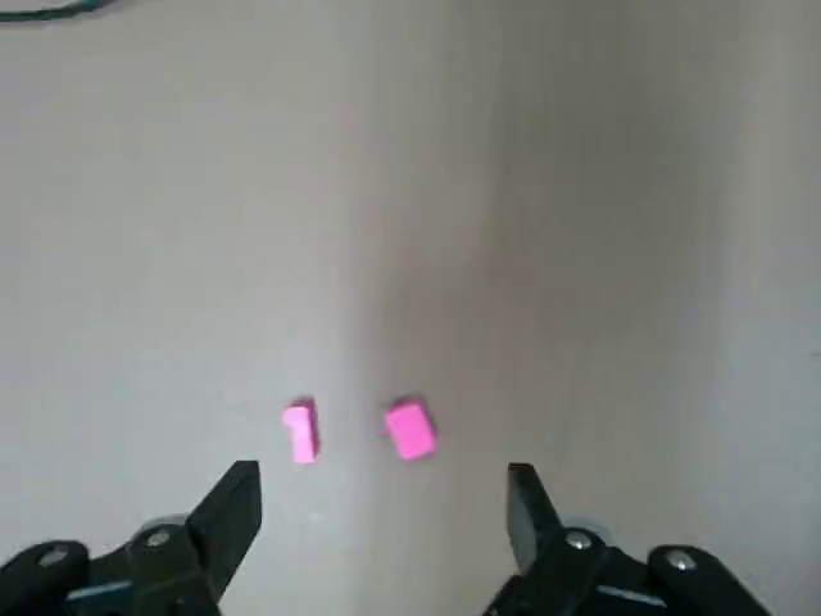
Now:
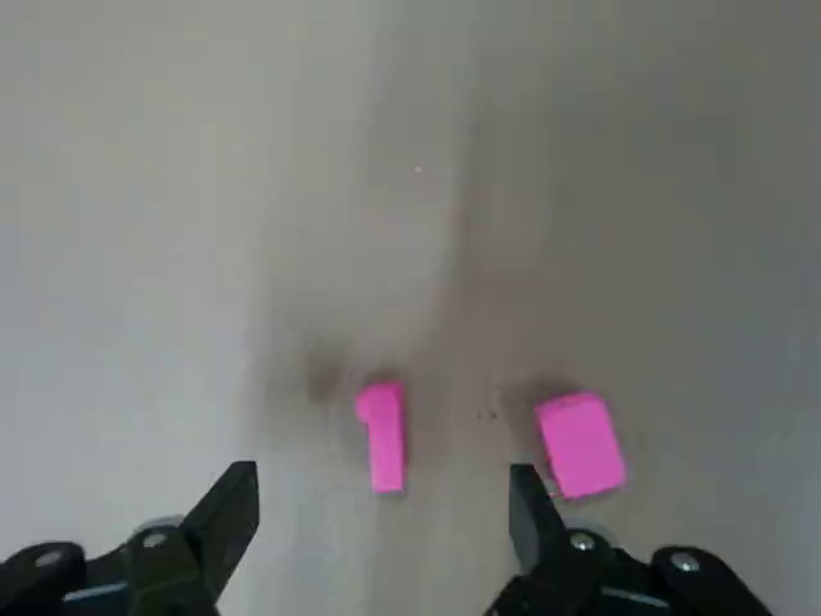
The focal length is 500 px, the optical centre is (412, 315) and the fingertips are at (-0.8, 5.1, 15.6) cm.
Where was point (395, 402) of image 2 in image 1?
[307, 413]
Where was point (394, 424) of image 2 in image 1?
[307, 426]
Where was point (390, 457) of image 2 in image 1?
[305, 445]
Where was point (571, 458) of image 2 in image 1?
[404, 438]
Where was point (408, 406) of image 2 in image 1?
[316, 414]
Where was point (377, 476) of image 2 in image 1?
[298, 456]
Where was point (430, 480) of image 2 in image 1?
[331, 456]
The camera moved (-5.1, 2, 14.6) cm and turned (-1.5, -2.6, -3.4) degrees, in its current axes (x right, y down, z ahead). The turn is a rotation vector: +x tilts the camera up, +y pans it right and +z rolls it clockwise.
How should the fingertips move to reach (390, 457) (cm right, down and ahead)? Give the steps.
Same point in image 1: (305, 445)
Lens distortion: small
Without the rotation = (305, 445) rotated by (1.5, 2.6, 3.4) degrees = (322, 424)
Disparity in x = 322 - 390 = -68 px
Pixels from centre = 322 - 412 = -90 px
Depth = (focal length * move right - pixels from centre * move ahead) / disparity = (500 * (-5.1) - (-90) * 14.6) / (-68) = (-2550 - (-1314)) / (-68) = -1236 / (-68) = 18.2 cm
Right of the camera = (x - centre x) * depth / focal length = (390 - 412) * 18.2 / 500 = -0.8 cm
Down from the camera = (y - centre y) * depth / focal length = (457 - 315) * 18.2 / 500 = 5.2 cm
Offset = (right, down, depth) - fingertips = (-0.8, 5.2, 18.2) - (-0.8, 5.1, 15.6) = (0.0, 0.1, 2.6) cm
If I closed now, would that point be between the fingertips? no
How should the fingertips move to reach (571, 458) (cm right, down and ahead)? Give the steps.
Same point in image 1: (404, 438)
Lens distortion: small
Without the rotation = (404, 438) rotated by (1.5, 2.6, 3.4) degrees = (420, 424)
Disparity in x = 420 - 571 = -151 px
Pixels from centre = 420 - 412 = 8 px
Depth = (focal length * move right - pixels from centre * move ahead) / disparity = (500 * (-5.1) - 8 * 14.6) / (-151) = (-2550 - 116.8) / (-151) = -2666.8 / (-151) = 17.7 cm
Right of the camera = (x - centre x) * depth / focal length = (571 - 412) * 17.7 / 500 = 5.6 cm
Down from the camera = (y - centre y) * depth / focal length = (458 - 315) * 17.7 / 500 = 5.1 cm
Offset = (right, down, depth) - fingertips = (5.6, 5.1, 17.7) - (-0.8, 5.1, 15.6) = (6.4, 0.0, 2.1) cm
If I closed now, would that point be between the fingertips? no
